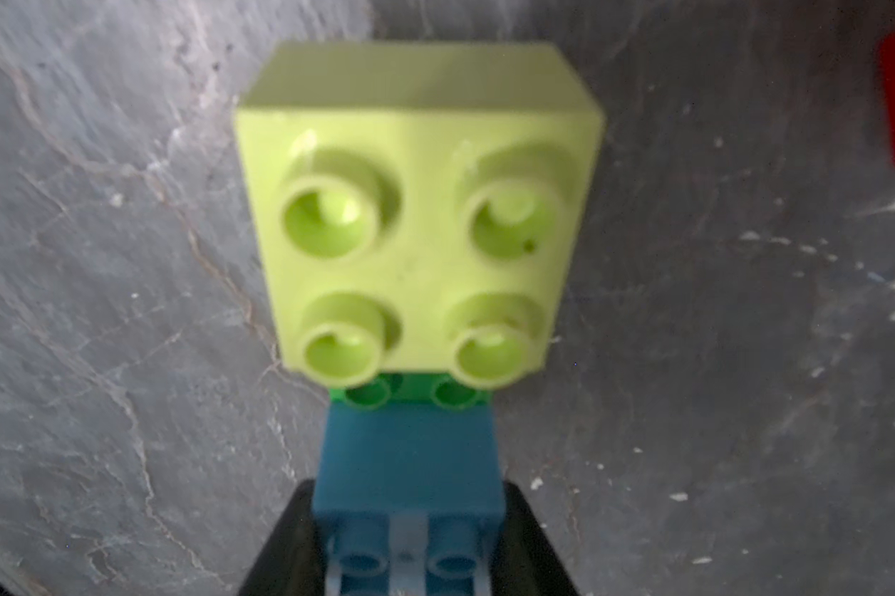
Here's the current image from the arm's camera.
grip width for the blue brick - 1.2 inches
the blue brick distance from viewpoint - 3.2 inches
